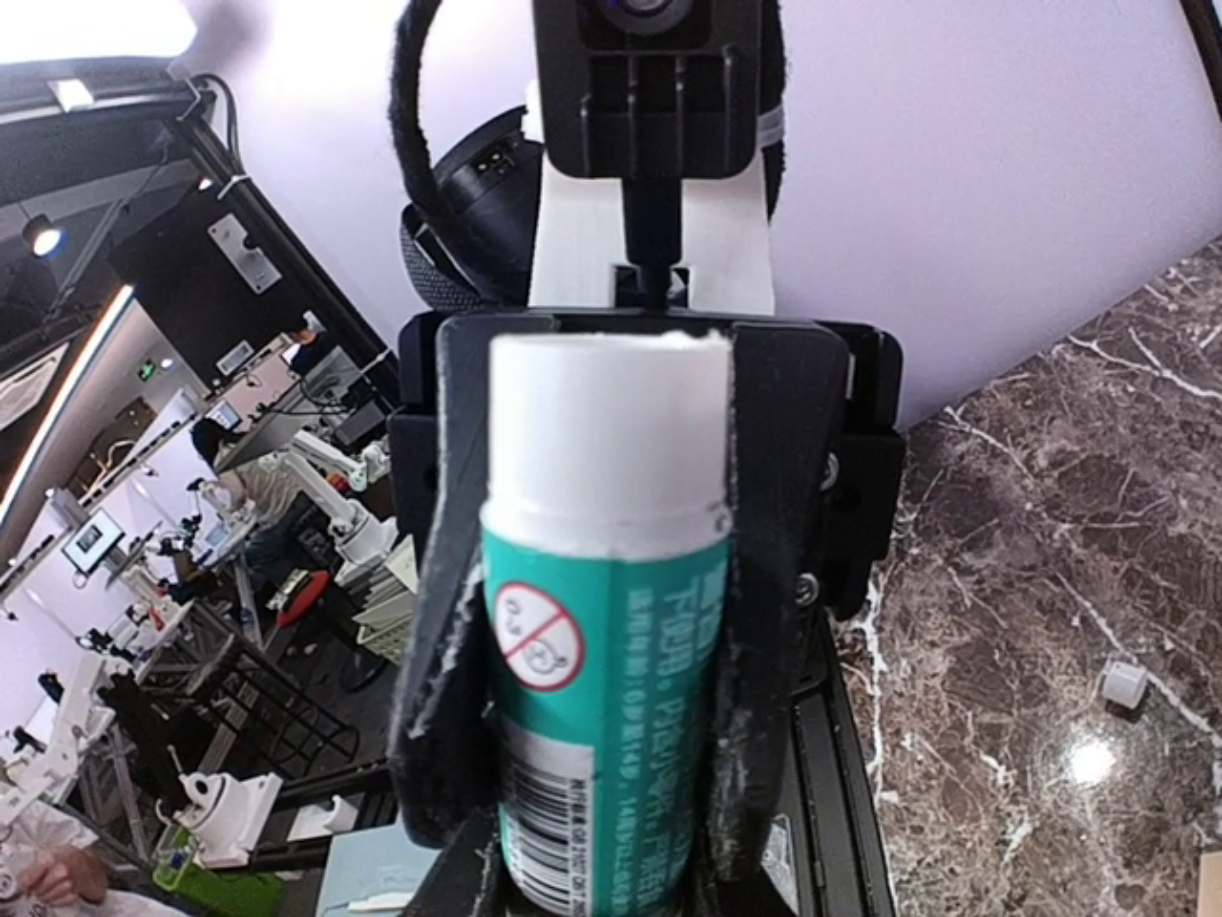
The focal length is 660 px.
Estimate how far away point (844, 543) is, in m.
0.13
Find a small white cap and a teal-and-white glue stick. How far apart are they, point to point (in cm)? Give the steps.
Small white cap: at (608, 425), depth ~ 5.1 cm
Teal-and-white glue stick: at (604, 511), depth ~ 5.1 cm
Offset in the image plane ~ 0.7 cm
Depth offset = 5.1 - 5.1 = 0.0 cm
Distance = sqrt(offset in the image plane**2 + depth offset**2) = sqrt(0.7**2 + 0.0**2) = 0.7 cm
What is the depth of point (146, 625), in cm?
253.4
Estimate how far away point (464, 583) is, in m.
0.06
